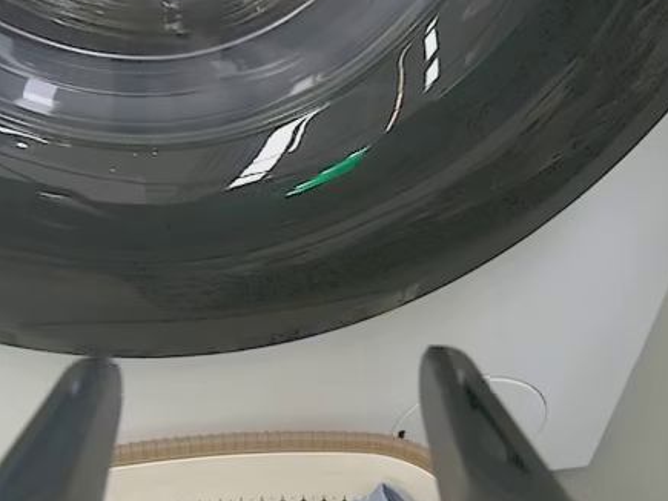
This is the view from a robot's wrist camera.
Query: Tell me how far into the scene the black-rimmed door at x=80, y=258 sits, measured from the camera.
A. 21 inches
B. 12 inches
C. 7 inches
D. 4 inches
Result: B. 12 inches
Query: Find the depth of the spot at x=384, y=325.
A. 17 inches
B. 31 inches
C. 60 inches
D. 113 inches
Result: A. 17 inches
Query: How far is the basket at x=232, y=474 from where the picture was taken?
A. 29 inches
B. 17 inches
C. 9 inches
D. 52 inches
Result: B. 17 inches
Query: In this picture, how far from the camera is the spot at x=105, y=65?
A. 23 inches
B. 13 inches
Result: B. 13 inches
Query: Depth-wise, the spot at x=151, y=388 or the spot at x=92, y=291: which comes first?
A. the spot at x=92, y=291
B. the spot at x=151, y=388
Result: A. the spot at x=92, y=291
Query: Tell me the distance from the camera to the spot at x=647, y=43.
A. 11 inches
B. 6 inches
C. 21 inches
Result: A. 11 inches
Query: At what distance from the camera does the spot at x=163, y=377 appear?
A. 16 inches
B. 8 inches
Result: A. 16 inches
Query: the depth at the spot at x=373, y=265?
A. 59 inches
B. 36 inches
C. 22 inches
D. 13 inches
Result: D. 13 inches
